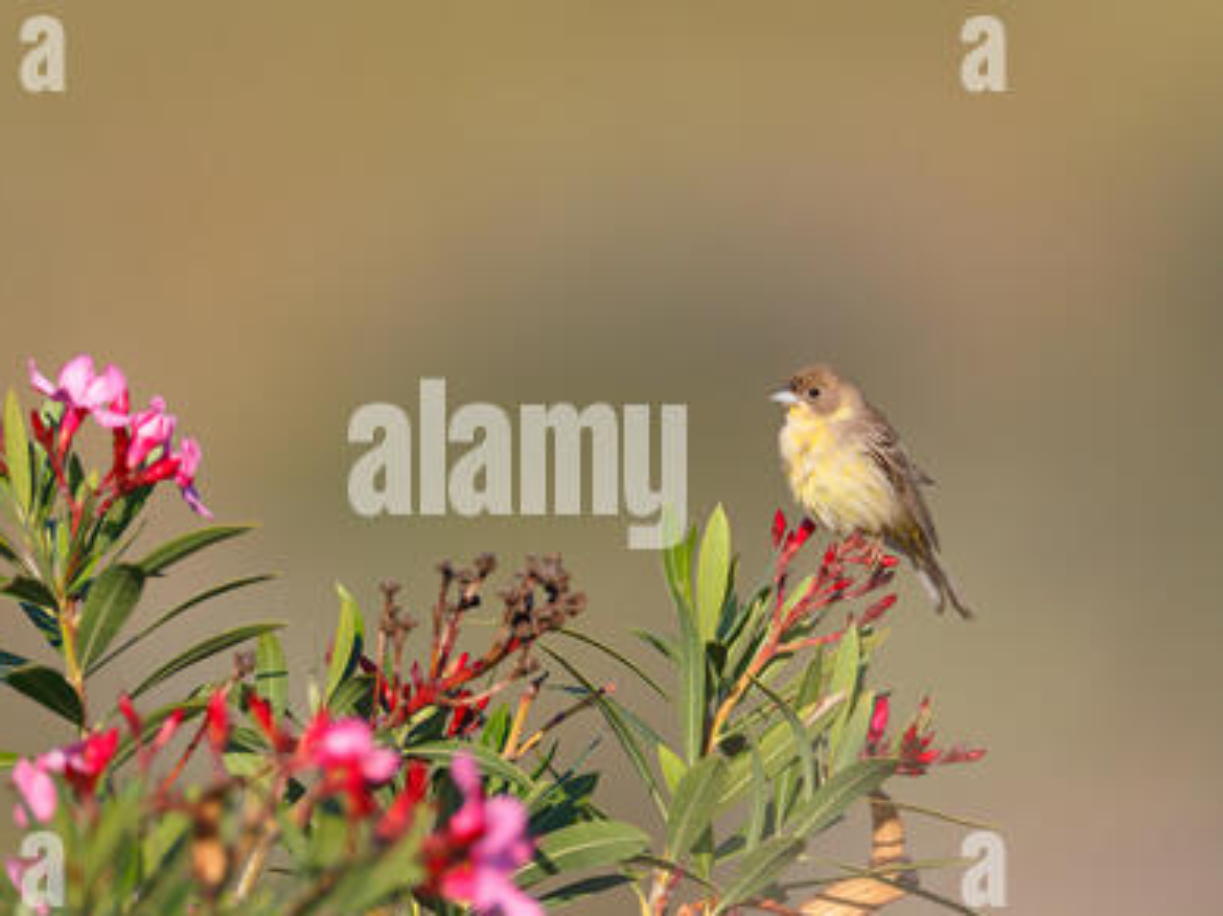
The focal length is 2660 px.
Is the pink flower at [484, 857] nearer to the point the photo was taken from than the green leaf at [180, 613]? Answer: yep
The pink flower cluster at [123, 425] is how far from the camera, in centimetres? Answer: 142.4 cm
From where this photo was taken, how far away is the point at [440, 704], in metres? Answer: 1.403 m
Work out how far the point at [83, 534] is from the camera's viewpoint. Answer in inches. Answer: 56.2 in
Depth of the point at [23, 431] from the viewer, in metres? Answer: 1.449 m
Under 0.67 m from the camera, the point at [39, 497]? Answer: nope
